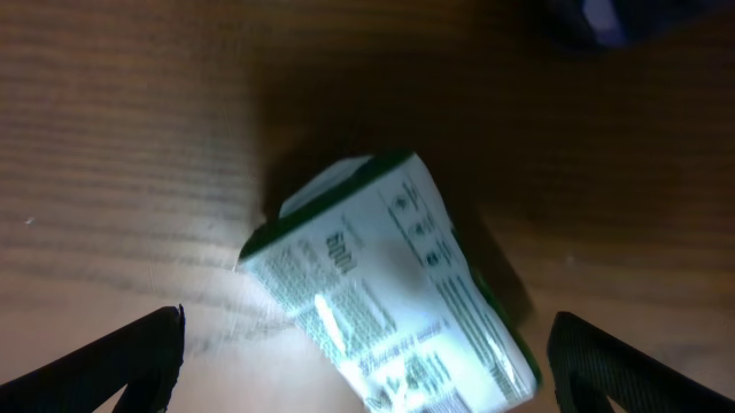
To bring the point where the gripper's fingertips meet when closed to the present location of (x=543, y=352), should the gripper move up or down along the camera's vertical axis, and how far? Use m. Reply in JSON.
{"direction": "down", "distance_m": 0.023}

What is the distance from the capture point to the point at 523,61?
116 millimetres

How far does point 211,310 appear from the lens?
0.136 m

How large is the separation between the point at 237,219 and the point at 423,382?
3.11 inches

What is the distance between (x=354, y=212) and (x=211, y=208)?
2.26 inches

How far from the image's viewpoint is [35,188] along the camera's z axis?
122 millimetres

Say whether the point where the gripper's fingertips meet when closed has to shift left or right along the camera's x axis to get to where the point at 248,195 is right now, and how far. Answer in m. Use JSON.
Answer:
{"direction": "left", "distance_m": 0.039}

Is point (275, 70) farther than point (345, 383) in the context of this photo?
No

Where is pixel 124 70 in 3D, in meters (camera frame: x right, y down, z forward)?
(-0.074, -0.041, 0.113)

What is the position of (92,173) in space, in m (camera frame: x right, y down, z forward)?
(-0.089, -0.010, 0.121)

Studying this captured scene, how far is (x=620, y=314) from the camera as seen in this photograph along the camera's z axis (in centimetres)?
14.2

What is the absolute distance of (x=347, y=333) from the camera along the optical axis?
4.10 inches

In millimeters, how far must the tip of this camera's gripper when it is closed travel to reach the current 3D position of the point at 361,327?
9

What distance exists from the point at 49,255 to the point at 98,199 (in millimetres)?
28

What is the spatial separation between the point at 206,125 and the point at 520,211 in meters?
0.109

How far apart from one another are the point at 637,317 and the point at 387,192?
0.393ft

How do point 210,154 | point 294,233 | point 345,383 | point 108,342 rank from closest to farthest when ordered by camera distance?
point 108,342
point 294,233
point 210,154
point 345,383

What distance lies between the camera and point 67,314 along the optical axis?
0.440 feet

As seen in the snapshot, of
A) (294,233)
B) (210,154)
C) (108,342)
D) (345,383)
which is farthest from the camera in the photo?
(345,383)

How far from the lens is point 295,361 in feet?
0.466

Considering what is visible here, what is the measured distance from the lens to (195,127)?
11.9 centimetres

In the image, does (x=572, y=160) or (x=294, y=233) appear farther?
(x=572, y=160)

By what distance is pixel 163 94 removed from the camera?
0.379 ft

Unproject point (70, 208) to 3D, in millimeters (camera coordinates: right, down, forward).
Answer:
(-99, 1, 124)

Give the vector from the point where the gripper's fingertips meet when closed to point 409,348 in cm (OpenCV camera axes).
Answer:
(1.3, 0.6, 1.1)

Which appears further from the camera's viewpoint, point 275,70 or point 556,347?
point 275,70
